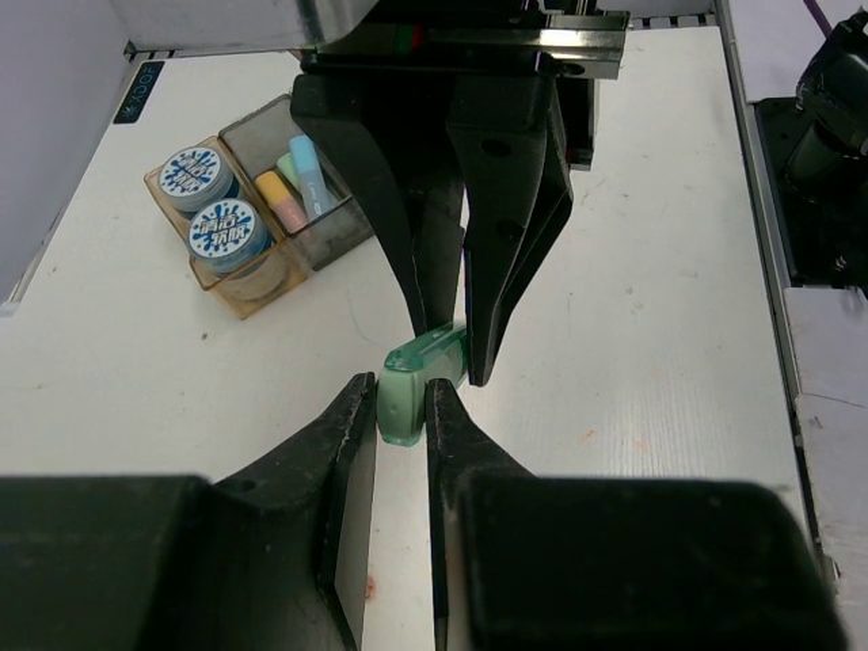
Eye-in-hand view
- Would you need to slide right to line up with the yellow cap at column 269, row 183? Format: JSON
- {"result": false}
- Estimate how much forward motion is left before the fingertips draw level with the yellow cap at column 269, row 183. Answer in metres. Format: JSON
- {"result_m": 0.366}
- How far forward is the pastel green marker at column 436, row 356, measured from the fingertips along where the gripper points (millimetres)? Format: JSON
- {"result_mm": 13}
